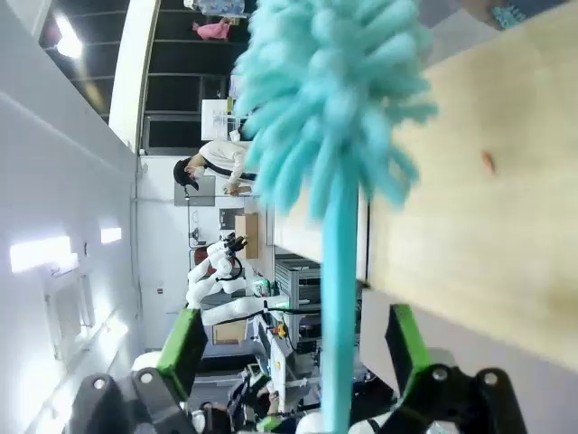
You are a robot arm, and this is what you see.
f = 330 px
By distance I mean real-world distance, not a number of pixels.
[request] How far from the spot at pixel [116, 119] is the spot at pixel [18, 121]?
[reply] About 352 centimetres
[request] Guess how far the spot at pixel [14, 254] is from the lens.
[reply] About 173 centimetres
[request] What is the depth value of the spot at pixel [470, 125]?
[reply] About 20 centimetres
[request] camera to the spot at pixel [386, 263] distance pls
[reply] About 31 centimetres
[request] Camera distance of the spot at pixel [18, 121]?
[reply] About 175 centimetres
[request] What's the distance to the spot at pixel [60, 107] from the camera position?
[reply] About 237 centimetres
